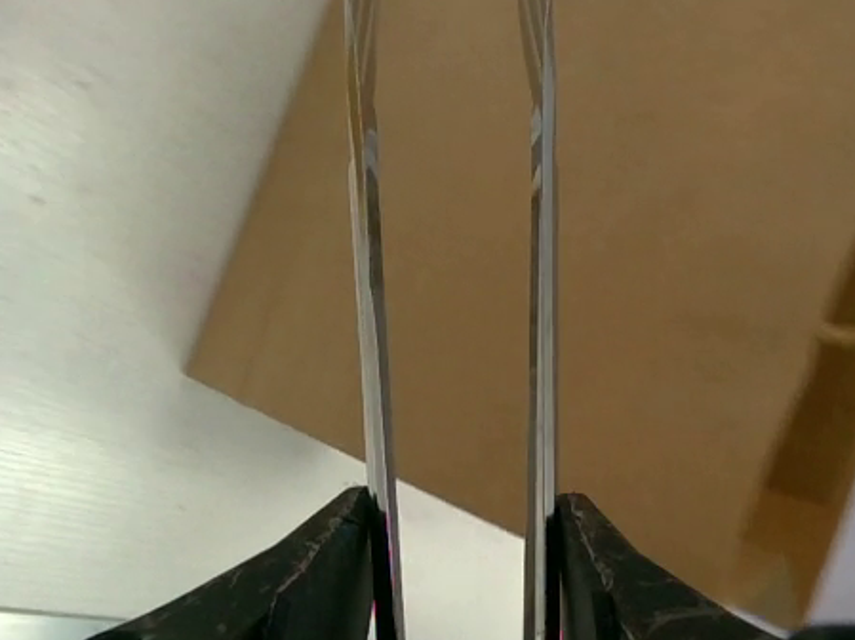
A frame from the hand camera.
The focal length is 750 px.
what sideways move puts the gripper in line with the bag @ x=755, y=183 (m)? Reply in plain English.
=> Close to 0.086 m to the right.
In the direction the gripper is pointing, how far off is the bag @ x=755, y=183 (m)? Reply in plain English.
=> Close to 0.122 m.
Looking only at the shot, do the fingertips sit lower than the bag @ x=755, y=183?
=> Yes.
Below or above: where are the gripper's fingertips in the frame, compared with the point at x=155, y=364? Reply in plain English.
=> In the frame, the gripper's fingertips are below the point at x=155, y=364.
